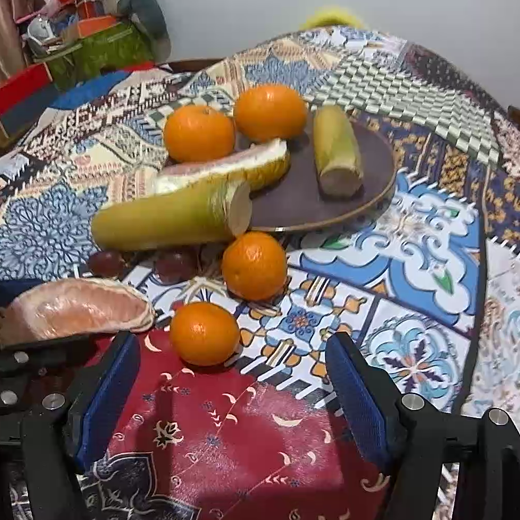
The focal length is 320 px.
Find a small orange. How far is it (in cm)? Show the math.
Location: (255, 257)
Edges: (254, 231), (254, 300)
Apparent span = 300 − 231 = 69 px
Physical span ≈ 3.7 cm
Distance = focal length × physical span / apparent span = 320 × 3.7 / 69 = 17.2 cm
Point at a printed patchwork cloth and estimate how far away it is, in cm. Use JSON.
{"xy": [445, 283], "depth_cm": 16.4}
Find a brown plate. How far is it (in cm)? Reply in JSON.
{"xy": [293, 204], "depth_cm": 22.8}
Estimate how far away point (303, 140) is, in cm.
28.0
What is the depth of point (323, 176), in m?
0.21
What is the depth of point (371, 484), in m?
0.10
